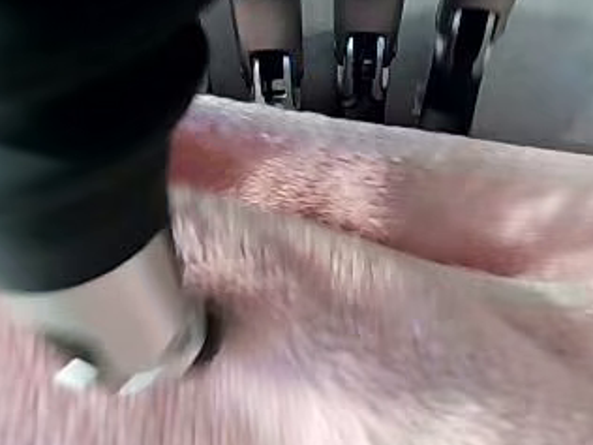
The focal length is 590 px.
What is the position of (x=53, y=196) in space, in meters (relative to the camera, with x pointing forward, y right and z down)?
(0.063, -0.025, -0.003)

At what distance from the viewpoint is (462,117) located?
13.0cm

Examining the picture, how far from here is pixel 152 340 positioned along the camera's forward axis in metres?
0.09

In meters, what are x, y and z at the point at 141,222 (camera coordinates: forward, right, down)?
(0.077, -0.020, 0.000)

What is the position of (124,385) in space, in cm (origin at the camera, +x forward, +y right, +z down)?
(8.9, -2.6, 2.5)

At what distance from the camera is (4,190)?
60 millimetres

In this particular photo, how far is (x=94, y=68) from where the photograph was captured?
0.177 feet

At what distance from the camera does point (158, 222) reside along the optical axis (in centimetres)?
8.0

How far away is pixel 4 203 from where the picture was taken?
0.06 meters

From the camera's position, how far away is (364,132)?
11.2 centimetres

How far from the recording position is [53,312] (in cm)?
8.2

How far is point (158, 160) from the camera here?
0.07 m
